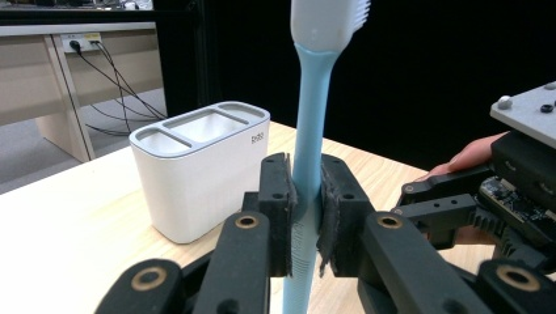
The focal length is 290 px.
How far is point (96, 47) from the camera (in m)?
1.334
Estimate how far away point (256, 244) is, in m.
0.063
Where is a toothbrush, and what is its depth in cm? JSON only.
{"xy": [308, 131], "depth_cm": 8.4}
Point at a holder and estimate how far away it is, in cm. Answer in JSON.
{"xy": [197, 170], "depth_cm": 26.2}
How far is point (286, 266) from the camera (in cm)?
8.1
